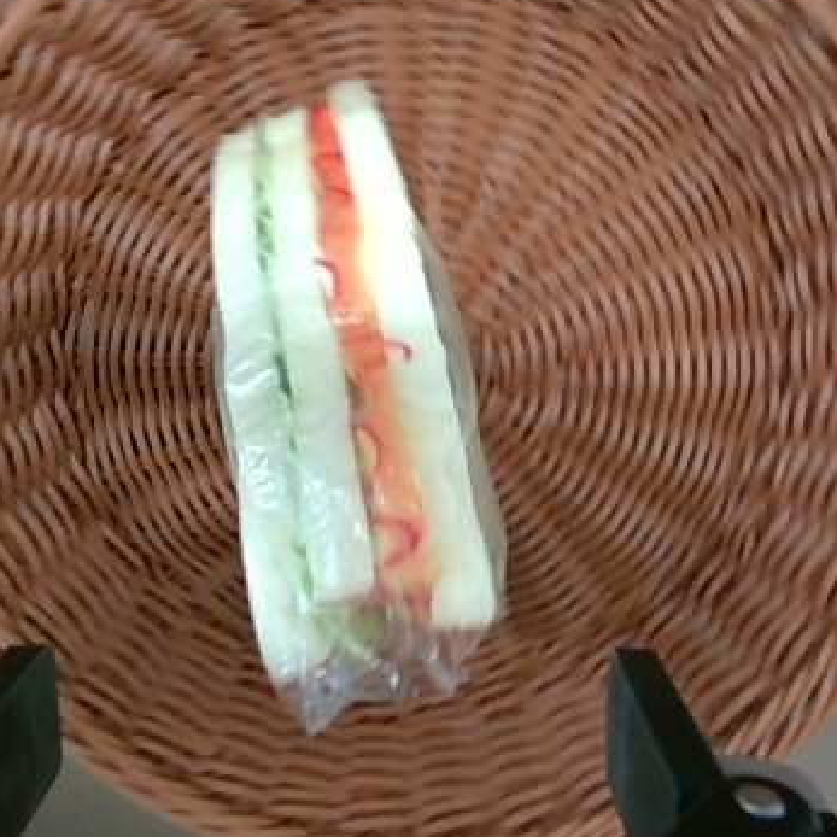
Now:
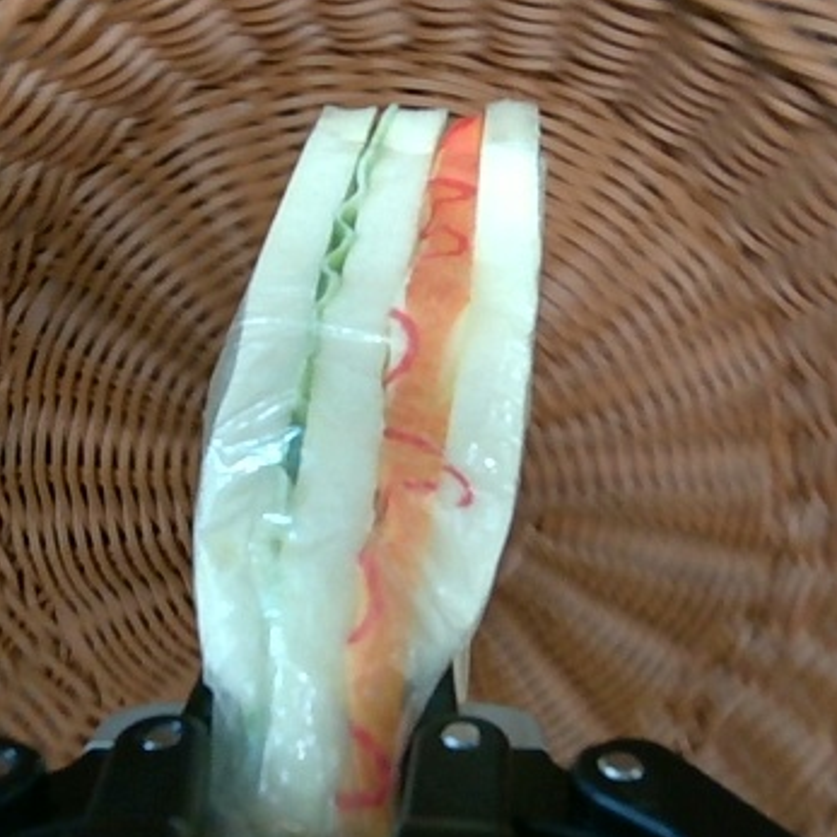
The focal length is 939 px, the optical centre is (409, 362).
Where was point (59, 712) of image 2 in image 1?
[216, 663]
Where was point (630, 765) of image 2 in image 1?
on the gripper
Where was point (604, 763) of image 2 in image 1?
on the gripper
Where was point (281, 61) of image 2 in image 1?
[214, 49]
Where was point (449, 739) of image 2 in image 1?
on the gripper
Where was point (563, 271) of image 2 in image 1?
[506, 140]
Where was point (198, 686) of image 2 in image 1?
on the gripper
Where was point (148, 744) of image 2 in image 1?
on the gripper
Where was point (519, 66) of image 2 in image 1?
out of view
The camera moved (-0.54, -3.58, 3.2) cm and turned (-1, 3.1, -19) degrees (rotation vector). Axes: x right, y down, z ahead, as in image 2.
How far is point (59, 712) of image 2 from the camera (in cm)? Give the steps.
In image 1: (216, 663)
Lens distortion: small
With the camera's turn undone = (216, 663) rotated by (1, -3.1, 19) degrees = (78, 562)
Shift in y = 562 − 712 = -150 px
Pixels from centre = 562 − 362 = 200 px
Depth = (focal length × move down − pixels from centre × move ahead) / shift = (939 × (-3.58) − 200 × 3.2) / (-150) = (-3361.62 − 640) / (-150) = -4001.62 / (-150) = 26.7 cm
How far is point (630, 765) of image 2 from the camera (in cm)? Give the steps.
In image 1: it moves with the camera, so can't triangulate
Depth by eye ≈ 10.7 cm
